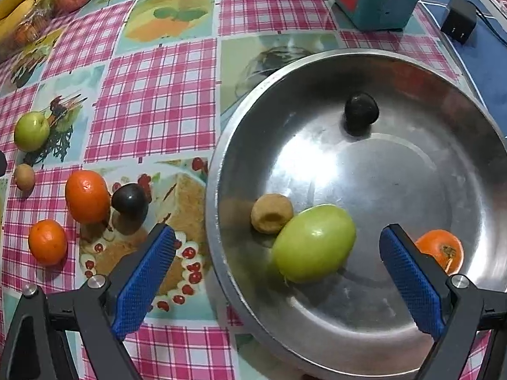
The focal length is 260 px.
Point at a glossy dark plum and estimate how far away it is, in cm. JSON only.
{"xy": [361, 112], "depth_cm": 18.3}
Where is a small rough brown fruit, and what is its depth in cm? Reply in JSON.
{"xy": [272, 213], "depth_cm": 14.9}
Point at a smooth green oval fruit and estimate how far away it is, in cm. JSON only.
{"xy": [314, 243], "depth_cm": 12.9}
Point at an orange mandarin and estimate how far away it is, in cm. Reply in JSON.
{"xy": [441, 249], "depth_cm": 12.8}
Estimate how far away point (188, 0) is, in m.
0.271
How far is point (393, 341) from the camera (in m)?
0.125
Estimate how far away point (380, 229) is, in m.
0.165
